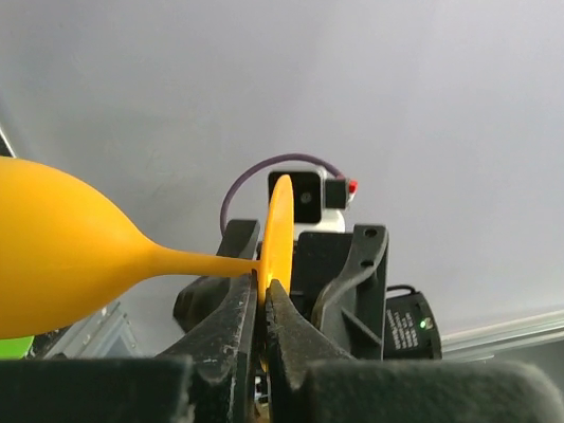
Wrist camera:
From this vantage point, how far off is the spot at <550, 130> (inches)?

Approximately 24.7 inches.

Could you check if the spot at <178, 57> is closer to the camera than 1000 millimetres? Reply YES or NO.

YES.

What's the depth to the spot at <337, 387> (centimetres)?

Approximately 3.1 centimetres.

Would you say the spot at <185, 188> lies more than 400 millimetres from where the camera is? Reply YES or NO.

YES.

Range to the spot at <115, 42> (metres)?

Approximately 0.631 metres.

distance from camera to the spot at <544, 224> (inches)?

Approximately 27.1 inches.

